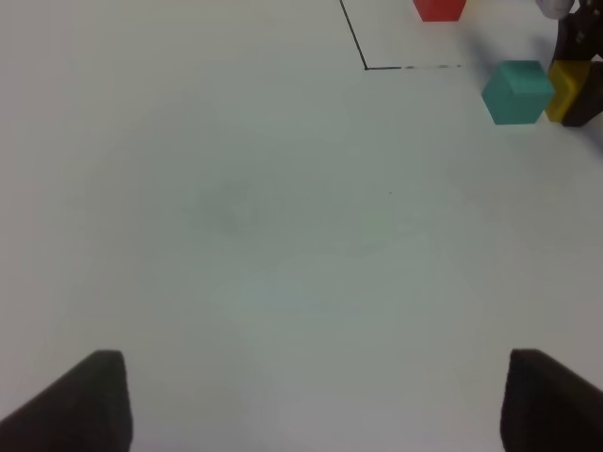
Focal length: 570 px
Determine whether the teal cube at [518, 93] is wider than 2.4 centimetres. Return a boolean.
true
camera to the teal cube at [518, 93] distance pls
Approximately 44.0 centimetres.
